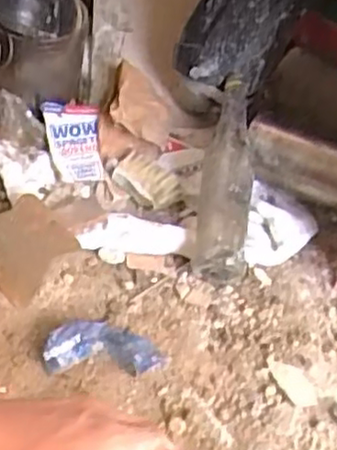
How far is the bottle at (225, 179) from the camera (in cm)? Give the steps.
Edge pixels: (235, 74), (216, 282)
True size: about 24.8 cm
Size in pixels = sqrt((235 - 216)^2 + (282 - 74)^2) = 209 px
Focal length: about 690 px
Distance from the camera = focal length * true size / size in pixels = 690 * 24.8 / 209 = 81.9 cm
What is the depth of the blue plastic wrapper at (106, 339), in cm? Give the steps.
Edge pixels: (42, 353), (164, 356)
True size: about 12.2 cm
Size in pixels = sqrt((164 - 42)^2 + (356 - 353)^2) = 122 px
Distance from the camera = focal length * true size / size in pixels = 690 * 12.2 / 122 = 69.0 cm
